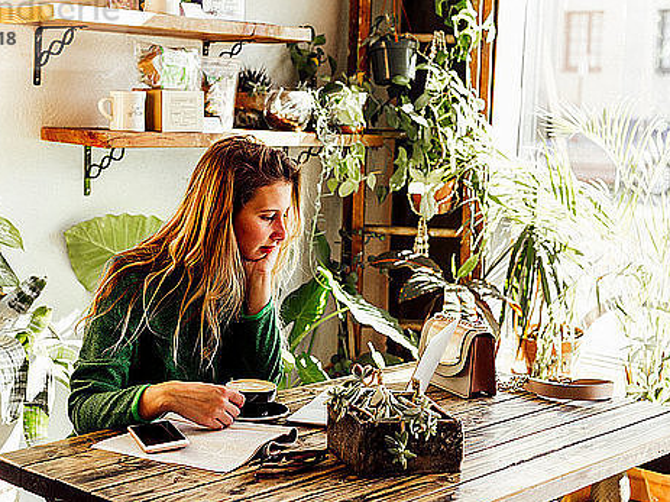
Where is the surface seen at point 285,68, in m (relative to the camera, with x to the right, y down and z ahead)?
(-0.17, -0.63, 3.81)

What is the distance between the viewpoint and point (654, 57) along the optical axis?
3.53 metres

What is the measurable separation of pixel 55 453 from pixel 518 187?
2.03m

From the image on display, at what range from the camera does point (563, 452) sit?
7.00ft

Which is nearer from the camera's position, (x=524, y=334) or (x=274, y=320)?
(x=274, y=320)

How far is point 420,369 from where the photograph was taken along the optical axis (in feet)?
7.66

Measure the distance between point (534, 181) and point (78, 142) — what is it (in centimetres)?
144

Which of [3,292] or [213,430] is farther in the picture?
[3,292]

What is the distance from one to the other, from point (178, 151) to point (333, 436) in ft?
5.73

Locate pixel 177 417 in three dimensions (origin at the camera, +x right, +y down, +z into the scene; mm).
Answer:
(-324, 342, 2262)

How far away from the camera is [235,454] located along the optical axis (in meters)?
2.02

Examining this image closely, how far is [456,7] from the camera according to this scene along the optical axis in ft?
12.2

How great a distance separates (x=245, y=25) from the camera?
3304 millimetres

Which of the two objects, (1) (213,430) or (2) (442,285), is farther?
(2) (442,285)

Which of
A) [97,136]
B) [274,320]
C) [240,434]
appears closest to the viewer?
[240,434]

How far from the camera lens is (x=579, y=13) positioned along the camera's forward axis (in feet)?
12.3

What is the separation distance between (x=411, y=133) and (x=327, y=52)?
0.48m

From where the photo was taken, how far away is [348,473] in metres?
1.96

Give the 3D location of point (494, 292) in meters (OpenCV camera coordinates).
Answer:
(0.50, 0.13, 3.48)

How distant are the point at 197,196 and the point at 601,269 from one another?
1729 millimetres

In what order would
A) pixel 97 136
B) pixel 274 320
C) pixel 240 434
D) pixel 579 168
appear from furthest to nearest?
pixel 579 168 > pixel 97 136 > pixel 274 320 > pixel 240 434

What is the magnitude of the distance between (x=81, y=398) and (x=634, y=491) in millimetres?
1970

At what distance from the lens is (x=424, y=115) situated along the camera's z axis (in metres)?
3.79
